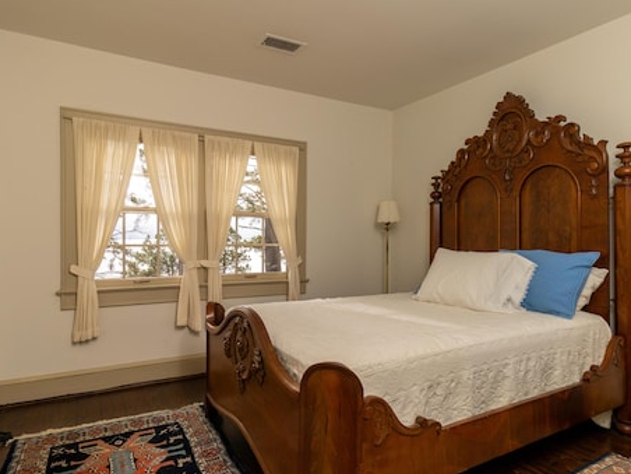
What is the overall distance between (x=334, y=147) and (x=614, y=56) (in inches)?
99.1

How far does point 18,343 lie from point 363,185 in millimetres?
3463

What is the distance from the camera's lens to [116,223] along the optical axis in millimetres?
3451

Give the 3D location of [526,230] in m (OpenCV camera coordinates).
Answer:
(1.65, -0.05, 3.10)

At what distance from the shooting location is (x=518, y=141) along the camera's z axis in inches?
124

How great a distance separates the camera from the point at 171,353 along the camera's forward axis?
3597 millimetres

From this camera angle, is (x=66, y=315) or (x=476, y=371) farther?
(x=66, y=315)

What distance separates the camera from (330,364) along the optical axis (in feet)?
4.62

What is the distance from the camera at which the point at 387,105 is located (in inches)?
182

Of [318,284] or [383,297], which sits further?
[318,284]

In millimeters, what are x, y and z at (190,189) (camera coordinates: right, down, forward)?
(-1097, -414, 3660)

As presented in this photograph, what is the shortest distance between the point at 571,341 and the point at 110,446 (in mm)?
2742

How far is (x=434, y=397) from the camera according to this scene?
1.71 m

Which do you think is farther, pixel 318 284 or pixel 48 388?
pixel 318 284

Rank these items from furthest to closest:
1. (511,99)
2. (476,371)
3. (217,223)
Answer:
1. (217,223)
2. (511,99)
3. (476,371)

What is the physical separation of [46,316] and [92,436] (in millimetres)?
1161

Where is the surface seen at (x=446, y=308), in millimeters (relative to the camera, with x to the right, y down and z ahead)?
(910, 497, 2767)

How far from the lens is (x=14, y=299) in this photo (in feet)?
10.2

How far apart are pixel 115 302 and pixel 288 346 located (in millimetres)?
2200

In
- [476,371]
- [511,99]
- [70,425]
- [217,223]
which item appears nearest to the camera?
[476,371]

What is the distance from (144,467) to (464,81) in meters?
3.91

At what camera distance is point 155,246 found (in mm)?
3634

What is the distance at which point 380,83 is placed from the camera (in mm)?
3937
